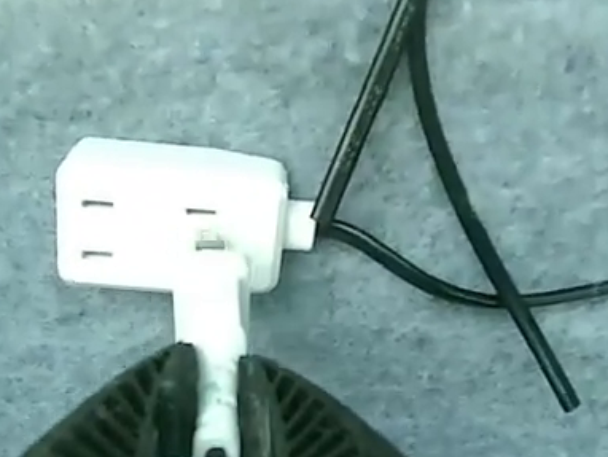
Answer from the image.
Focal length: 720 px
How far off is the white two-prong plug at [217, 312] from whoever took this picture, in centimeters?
13.9 centimeters

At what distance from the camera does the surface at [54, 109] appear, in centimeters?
16.1 centimeters

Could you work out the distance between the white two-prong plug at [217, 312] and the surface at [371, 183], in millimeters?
51 millimeters

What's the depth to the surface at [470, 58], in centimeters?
15.8 centimeters

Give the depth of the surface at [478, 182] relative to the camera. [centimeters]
16.8 centimeters

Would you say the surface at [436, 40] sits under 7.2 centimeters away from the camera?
no

